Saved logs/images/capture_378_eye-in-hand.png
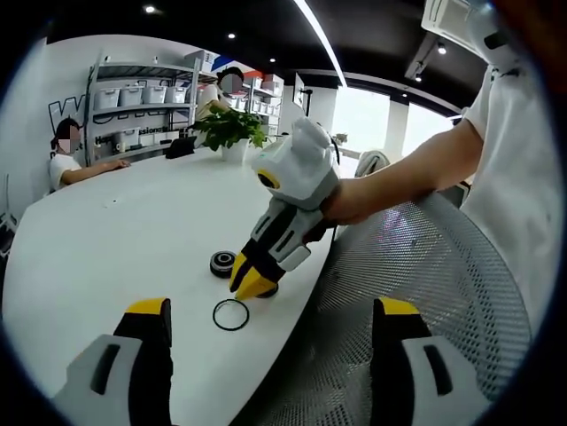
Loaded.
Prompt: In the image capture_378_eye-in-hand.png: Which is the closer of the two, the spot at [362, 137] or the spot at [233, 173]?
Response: The spot at [233, 173].

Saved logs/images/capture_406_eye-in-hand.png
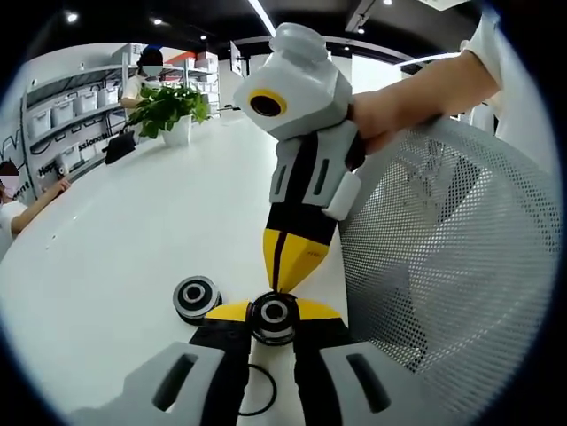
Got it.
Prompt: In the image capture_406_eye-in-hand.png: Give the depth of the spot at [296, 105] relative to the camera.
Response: 11 cm.

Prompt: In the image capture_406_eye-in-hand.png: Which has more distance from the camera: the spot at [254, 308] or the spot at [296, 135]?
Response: The spot at [296, 135].

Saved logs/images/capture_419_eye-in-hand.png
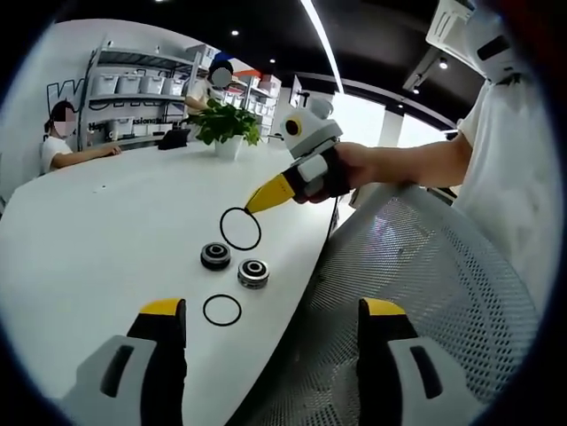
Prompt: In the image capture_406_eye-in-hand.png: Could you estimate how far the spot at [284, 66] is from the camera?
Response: 9 cm.

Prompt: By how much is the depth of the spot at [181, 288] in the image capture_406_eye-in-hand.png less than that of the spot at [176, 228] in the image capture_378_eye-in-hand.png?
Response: 21 cm.

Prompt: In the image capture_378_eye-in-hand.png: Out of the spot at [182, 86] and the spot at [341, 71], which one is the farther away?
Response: The spot at [341, 71].

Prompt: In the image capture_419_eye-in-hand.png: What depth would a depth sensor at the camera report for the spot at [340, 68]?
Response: 354 cm.

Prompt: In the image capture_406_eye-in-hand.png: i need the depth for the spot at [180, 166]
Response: 45 cm.

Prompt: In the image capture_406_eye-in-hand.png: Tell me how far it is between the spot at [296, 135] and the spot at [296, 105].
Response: 4 cm.

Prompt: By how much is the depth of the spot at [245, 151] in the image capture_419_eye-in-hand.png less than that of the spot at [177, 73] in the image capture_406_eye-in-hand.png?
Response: 127 cm.

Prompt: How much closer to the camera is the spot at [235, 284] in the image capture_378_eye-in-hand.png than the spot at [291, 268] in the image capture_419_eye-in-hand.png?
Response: 7 cm.

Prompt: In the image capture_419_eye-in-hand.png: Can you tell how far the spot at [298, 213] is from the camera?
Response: 47 cm.

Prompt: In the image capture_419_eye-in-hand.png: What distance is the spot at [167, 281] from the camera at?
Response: 20 cm.

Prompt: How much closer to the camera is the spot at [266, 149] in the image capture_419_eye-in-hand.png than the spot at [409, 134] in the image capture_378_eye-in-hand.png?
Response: 268 cm.

